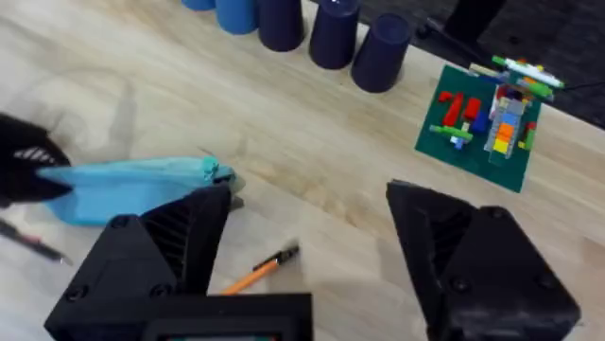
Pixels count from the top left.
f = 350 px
what depth is pixel (x=45, y=255) at
I need it in centimetres.
44 cm.

what depth is pixel (x=272, y=133) at
I need it in centimetres.
51 cm.

what depth is pixel (x=4, y=124) at
I need it in centimetres.
35 cm.

what depth is pixel (x=104, y=62) at
I need it in centimetres.
53 cm.

what depth is pixel (x=491, y=198) at
I need it in centimetres.
49 cm.

